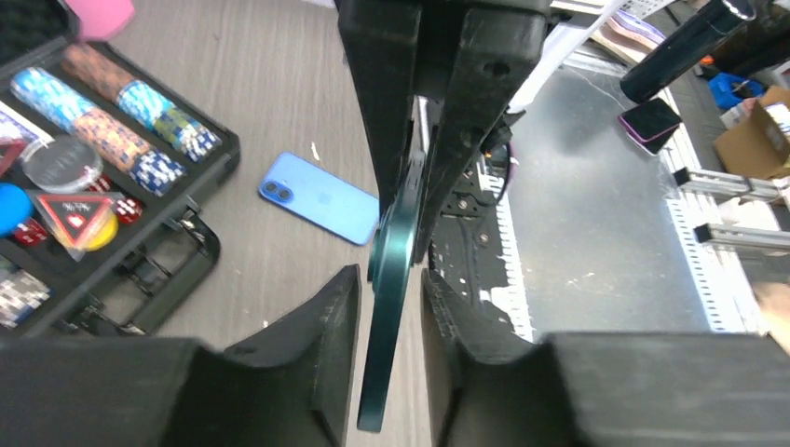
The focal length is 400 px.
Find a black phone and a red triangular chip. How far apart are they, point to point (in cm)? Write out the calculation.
Black phone: pixel (651, 120), depth ≈ 77.2 cm
Red triangular chip: pixel (74, 209), depth ≈ 36.6 cm
Difference across the image ≈ 81.3 cm
Depth difference = 77.2 - 36.6 = 40.6 cm
Total distance = sqrt(difference across the image^2 + depth difference^2) = sqrt(81.3^2 + 40.6^2) = 90.9 cm
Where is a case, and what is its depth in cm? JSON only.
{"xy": [39, 22], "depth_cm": 42.7}
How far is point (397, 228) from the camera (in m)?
0.107
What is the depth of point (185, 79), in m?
0.520
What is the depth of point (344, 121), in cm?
57.2
